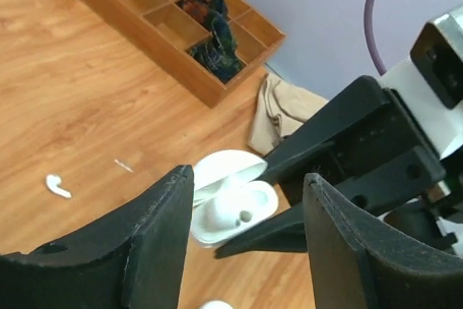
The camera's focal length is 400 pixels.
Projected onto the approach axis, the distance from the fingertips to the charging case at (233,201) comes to 0.6 in.
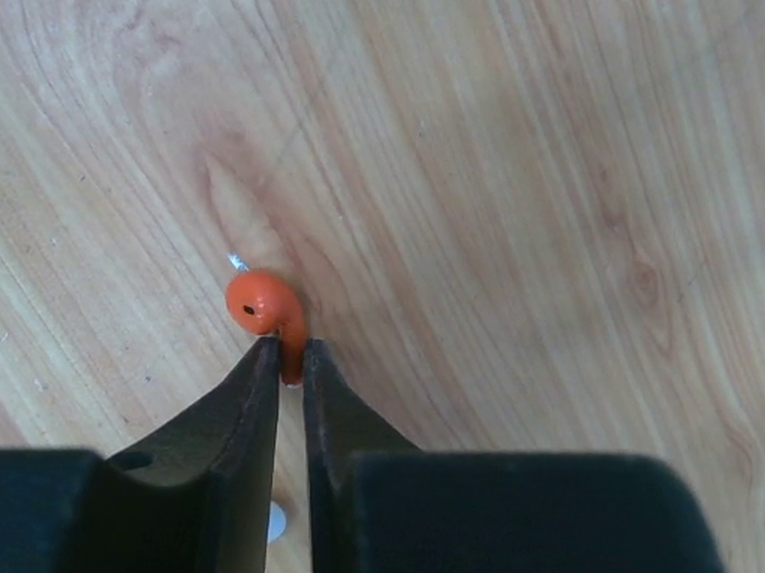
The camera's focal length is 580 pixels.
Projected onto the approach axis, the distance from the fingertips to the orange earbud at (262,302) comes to 0.2 in.
